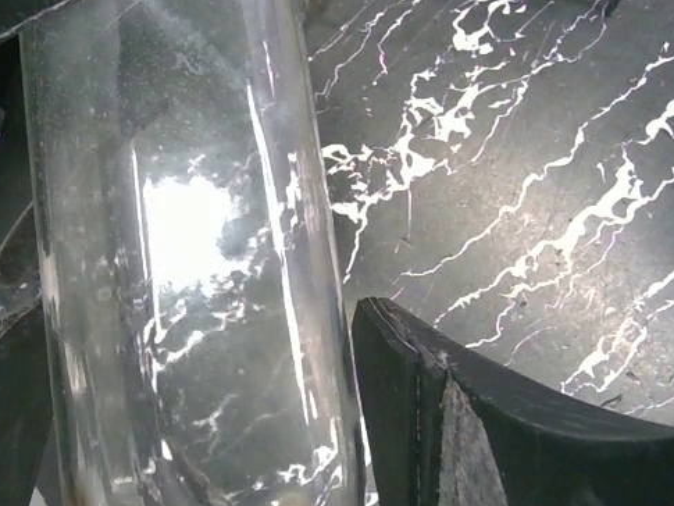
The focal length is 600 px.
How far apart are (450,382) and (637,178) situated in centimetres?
32.5

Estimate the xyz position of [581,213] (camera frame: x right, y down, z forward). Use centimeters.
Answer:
(14.1, -2.4, 37.7)

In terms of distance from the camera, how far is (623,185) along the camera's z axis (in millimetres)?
373

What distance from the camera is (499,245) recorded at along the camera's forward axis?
384mm

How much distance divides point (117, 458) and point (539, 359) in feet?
1.041

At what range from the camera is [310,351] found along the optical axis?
0.112m

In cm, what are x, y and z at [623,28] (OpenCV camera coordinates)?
(16.4, -13.1, 37.5)

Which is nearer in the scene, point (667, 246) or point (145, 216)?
point (145, 216)

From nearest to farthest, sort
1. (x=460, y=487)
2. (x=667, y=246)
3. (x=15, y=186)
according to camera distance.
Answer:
(x=460, y=487) → (x=15, y=186) → (x=667, y=246)

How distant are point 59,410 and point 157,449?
0.072 ft

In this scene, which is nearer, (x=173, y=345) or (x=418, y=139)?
(x=173, y=345)

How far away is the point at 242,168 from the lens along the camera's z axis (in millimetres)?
108

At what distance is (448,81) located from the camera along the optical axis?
15.41 inches

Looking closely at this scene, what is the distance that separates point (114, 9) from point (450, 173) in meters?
0.308

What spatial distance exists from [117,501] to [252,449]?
0.086ft

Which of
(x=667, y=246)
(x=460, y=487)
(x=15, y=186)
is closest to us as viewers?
(x=460, y=487)

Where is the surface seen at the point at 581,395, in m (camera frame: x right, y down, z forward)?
(0.139, 0.082, 0.375)

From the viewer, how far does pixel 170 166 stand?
0.343ft

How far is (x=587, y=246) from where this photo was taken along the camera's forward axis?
37.6 cm

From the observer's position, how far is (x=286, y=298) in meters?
0.111

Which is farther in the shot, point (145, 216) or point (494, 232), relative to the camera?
point (494, 232)

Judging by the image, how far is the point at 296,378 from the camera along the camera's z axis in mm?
110

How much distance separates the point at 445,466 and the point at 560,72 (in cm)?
33.9
